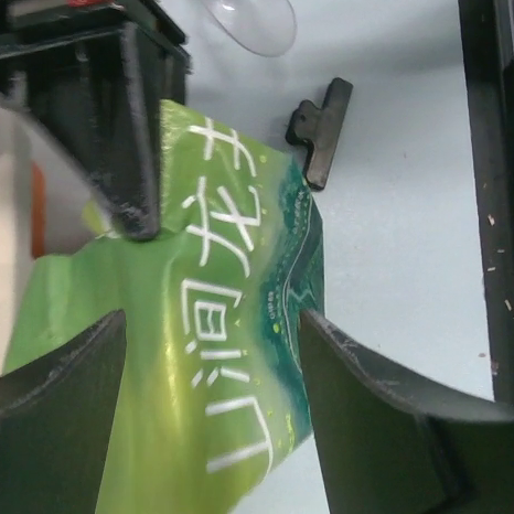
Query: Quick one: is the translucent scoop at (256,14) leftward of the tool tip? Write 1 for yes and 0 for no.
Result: 0
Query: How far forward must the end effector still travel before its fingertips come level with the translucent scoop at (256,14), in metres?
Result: 0.347 m
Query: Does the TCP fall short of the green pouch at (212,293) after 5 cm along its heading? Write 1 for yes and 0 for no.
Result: 0
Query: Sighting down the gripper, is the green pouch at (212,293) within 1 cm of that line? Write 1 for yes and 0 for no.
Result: 0
